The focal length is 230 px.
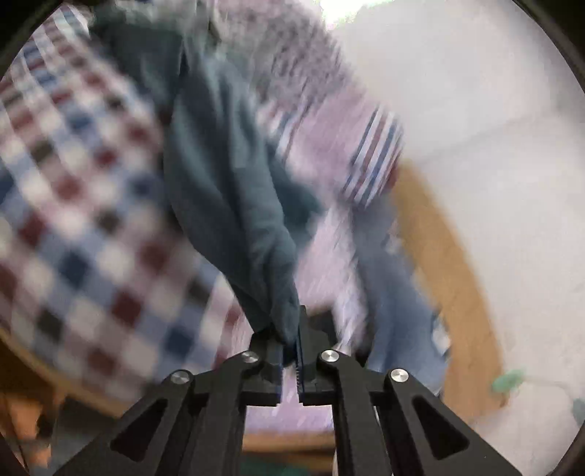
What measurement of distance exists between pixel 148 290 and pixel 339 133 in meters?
0.793

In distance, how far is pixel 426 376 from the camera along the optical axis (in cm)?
35.6

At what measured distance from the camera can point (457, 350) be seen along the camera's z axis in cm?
53.2

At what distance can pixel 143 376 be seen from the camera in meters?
0.128

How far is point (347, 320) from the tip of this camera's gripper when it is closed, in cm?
34.1

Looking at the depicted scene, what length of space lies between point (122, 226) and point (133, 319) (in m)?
0.075

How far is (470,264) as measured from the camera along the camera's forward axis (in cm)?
68.4

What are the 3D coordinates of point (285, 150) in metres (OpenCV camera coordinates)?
(-0.009, -0.274, 0.549)

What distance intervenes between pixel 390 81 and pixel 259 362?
4.973ft

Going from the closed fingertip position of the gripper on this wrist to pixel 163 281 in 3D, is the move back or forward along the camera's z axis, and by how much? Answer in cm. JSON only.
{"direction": "forward", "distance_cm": 3.7}

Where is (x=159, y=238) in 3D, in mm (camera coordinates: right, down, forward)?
(-113, -14, 175)

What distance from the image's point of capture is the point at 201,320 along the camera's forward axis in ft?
0.611

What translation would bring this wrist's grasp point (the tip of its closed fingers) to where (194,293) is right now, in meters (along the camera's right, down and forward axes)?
(-0.086, -0.001, 0.060)

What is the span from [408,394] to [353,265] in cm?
58.9

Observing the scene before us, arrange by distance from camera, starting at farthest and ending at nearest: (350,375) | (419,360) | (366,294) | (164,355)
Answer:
(366,294) → (419,360) → (164,355) → (350,375)

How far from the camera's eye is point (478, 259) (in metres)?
0.691

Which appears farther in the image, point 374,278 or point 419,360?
point 374,278

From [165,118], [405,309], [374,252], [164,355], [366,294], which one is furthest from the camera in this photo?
[374,252]

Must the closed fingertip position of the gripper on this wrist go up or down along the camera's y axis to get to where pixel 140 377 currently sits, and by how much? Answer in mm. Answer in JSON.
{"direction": "down", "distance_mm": 57}

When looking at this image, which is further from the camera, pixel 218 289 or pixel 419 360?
pixel 419 360

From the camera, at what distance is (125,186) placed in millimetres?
159

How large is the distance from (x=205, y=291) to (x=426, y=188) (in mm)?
1296

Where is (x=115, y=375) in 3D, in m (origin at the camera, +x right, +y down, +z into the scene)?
(-0.127, 0.089, 0.110)

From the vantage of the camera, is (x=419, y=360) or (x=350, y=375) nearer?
(x=350, y=375)

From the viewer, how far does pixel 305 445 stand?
257 millimetres

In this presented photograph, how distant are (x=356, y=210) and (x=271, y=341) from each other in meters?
0.849

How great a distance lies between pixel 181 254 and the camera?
0.190 metres
